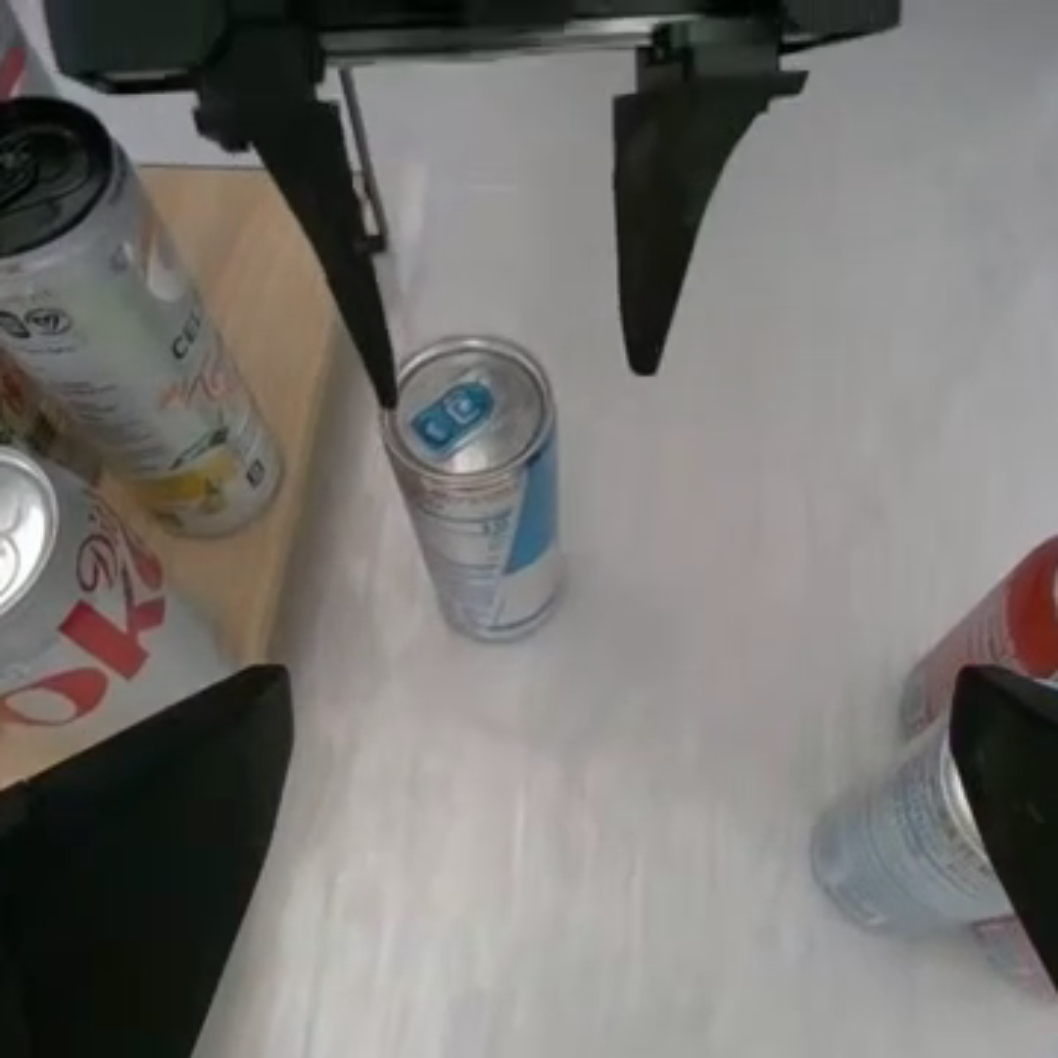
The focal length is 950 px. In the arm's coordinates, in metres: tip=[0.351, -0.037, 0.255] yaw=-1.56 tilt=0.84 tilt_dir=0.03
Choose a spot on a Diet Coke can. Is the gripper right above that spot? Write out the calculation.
Diet Coke can: at (4, 589)
Where the gripper would land: (576, 938)
Error right in the picture ≈ -0.135 m
Error up in the picture ≈ 0.059 m
Picture right, in the arm's axes = (cos(yaw), sin(yaw)) = (cos(-1.56), sin(-1.56)) = (0.011, -1.000)
Picture up, in the arm's axes = (-sin(yaw), cos(yaw)) = (1.000, 0.011)
Move = error right · picture right + error up · picture up = -0.135 · (0.011, -1.000) + 0.059 · (1.000, 0.011) = (0.058, 0.136) m
Goal = tip + move = (0.351, -0.037) + (0.058, 0.136) = (0.409, 0.099) m
Length of the move = √(0.058² + 0.136²) = 0.148 m
Lined up (within 0.02 m)? 0.148 ≥ 0.02, so no
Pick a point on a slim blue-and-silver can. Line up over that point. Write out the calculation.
Slim blue-and-silver can: at (468, 427)
Where the gripper would land: (576, 938)
Error right in the picture ≈ -0.029 m
Error up in the picture ≈ 0.114 m
Picture right, in the arm's axes = (cos(yaw), sin(yaw)) = (cos(-1.56), sin(-1.56)) = (0.011, -1.000)
Picture up, in the arm's axes = (-sin(yaw), cos(yaw)) = (1.000, 0.011)
Move = error right · picture right + error up · picture up = -0.029 · (0.011, -1.000) + 0.114 · (1.000, 0.011) = (0.114, 0.030) m
Goal = tip + move = (0.351, -0.037) + (0.114, 0.030) = (0.465, -0.007) m
Length of the move = √(0.114² + 0.030²) = 0.118 m
Lined up before the move (within 0.02 m)? 0.118 ≥ 0.02, so no
